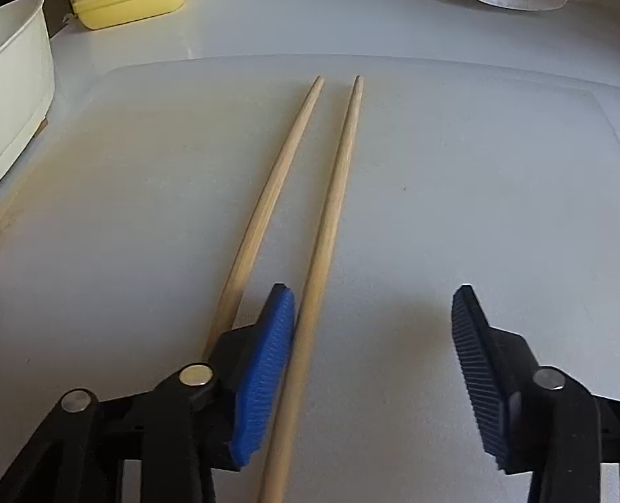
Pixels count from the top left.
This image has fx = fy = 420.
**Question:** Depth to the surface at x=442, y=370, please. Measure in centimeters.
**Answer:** Looks like 11.6 cm.

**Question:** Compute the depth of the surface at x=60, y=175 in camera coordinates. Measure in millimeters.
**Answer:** Roughly 195 mm from the viewpoint.

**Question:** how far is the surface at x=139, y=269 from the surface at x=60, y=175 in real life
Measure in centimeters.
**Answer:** ~9.6 cm

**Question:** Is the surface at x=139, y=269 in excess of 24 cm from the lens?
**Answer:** no

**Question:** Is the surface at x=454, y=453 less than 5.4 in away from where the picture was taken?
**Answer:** yes

